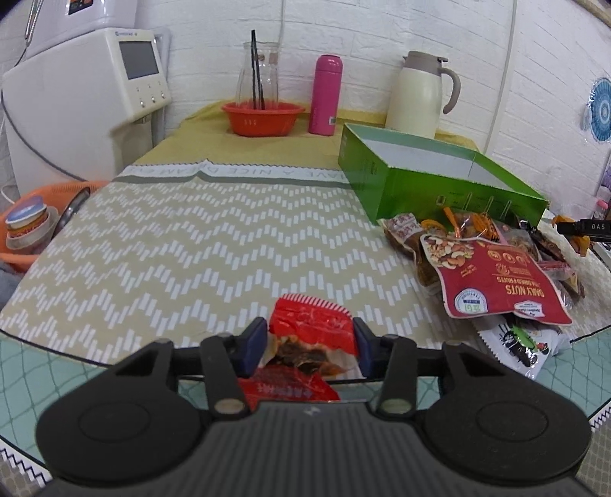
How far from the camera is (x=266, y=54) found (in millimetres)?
475

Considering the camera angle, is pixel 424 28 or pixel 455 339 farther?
pixel 424 28

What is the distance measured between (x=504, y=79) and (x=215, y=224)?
922 millimetres

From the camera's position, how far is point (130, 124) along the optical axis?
0.480m

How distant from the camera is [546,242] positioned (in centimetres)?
27.4

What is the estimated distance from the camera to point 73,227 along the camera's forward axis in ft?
0.766

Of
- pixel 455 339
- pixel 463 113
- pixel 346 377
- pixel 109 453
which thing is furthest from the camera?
pixel 463 113

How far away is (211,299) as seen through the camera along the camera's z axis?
7.59 inches

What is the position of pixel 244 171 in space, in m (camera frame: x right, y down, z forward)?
(-0.101, -0.118, 0.386)

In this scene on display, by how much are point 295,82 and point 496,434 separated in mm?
760

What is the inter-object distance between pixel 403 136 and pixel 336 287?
1.147ft

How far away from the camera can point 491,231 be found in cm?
25.8

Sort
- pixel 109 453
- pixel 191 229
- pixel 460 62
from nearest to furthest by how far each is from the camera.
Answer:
pixel 109 453, pixel 191 229, pixel 460 62

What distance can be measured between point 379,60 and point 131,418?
80.3 centimetres

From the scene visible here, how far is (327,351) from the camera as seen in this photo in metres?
0.125

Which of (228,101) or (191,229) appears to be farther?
(228,101)

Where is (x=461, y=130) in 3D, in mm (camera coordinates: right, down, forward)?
(448, -378, 725)

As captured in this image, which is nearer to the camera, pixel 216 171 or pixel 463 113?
pixel 216 171

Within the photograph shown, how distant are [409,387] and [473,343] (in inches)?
6.11

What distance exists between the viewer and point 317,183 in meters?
0.380

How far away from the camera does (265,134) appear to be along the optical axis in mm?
552

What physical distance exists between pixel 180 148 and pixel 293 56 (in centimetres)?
38.2

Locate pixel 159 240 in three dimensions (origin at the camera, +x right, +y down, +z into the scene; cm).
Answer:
(-14.5, -1.3, 23.7)
